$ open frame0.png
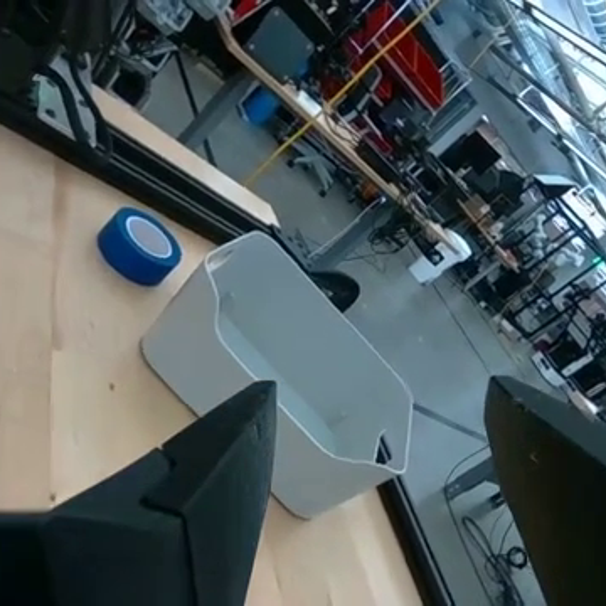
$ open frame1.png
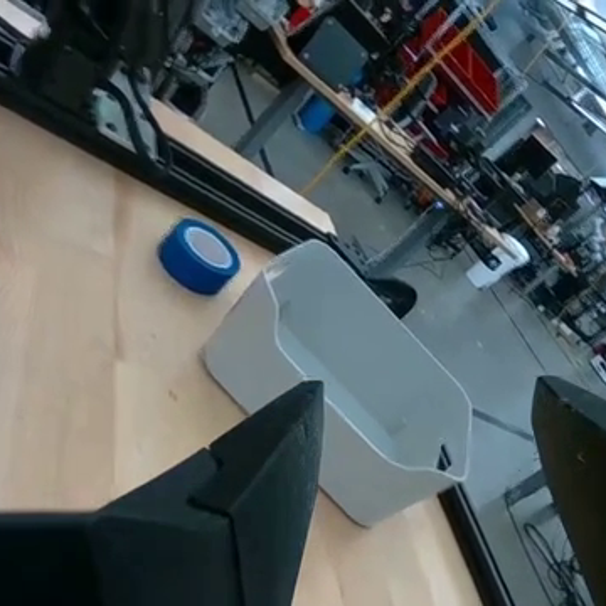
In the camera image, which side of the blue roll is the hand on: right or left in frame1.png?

Right

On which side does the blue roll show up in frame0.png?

Left

